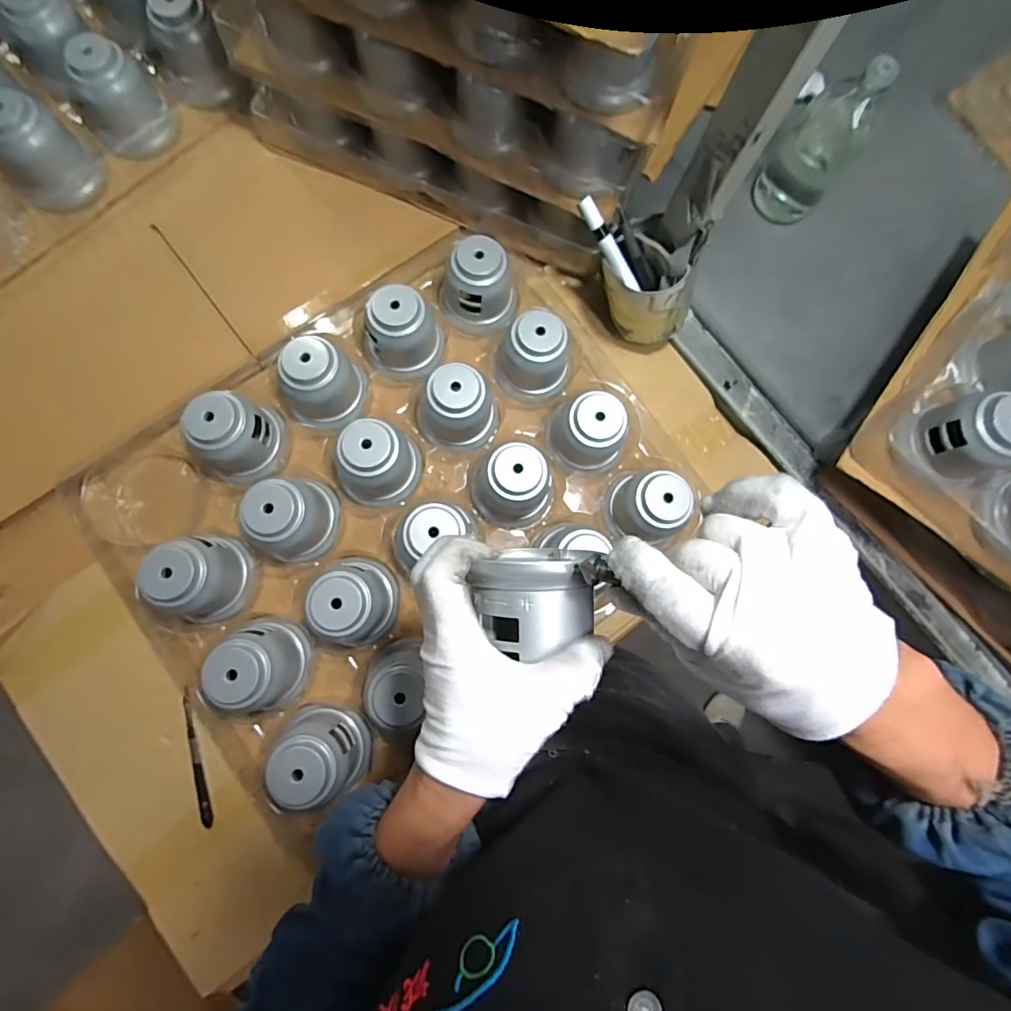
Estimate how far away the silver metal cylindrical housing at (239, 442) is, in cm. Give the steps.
Edge pixels: (180, 432), (286, 432)
Real size ≈ 11.0 cm
Size in pixels = 286 − 180 = 106 px
Focal length ≈ 500 px
Distance from the camera = focal length × real size / size in pixels = 500 × 11.0 / 106 = 51.9 cm
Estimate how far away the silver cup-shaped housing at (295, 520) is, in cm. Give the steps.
Edge pixels: (237, 518), (339, 518)
Real size ≈ 10.4 cm
Size in pixels = 339 − 237 = 102 px
Distance from the camera = focal length × real size / size in pixels = 500 × 10.4 / 102 = 51.0 cm
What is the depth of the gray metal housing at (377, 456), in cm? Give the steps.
Edge pixels: (333, 461), (422, 461)
Real size ≈ 9.3 cm
Size in pixels = 422 − 333 = 89 px
Distance from the camera = focal length × real size / size in pixels = 500 × 9.3 / 89 = 52.2 cm
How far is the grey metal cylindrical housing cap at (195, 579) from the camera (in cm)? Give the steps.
Edge pixels: (135, 579), (254, 579)
Real size ≈ 11.7 cm
Size in pixels = 254 − 135 = 119 px
Distance from the camera = focal length × real size / size in pixels = 500 × 11.7 / 119 = 49.2 cm
